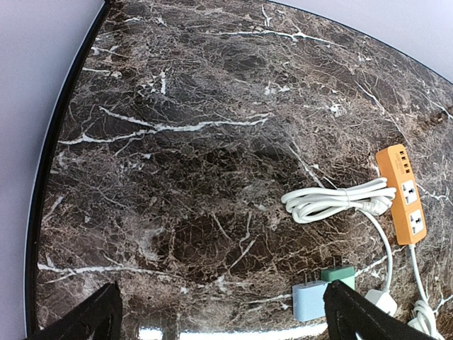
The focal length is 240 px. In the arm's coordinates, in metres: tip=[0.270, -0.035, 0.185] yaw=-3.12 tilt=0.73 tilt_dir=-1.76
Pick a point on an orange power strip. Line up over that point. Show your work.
Orange power strip: pixel (395, 168)
Where the gripper would land: (196, 263)
Error right in the image ≈ 0.293 m
Error up in the image ≈ 0.112 m
Image right, in the arm's axes = (cos(yaw), sin(yaw)) = (cos(-3.12), sin(-3.12)) = (-1.000, -0.022)
Image up, in the arm's axes = (-sin(yaw), cos(yaw)) = (0.022, -1.000)
Move = error right × image right + error up × image up = 0.293 × (-1.000, -0.022) + 0.112 × (0.022, -1.000) = (-0.291, -0.118) m
New position = tip + move = (0.270, -0.035) + (-0.291, -0.118) = (-0.021, -0.153) m
Distance to move = √((-0.291)² + (-0.118)²) = 0.314 m
Lined up to begin with (within 0.02 m)? 0.314 ≥ 0.02, so no
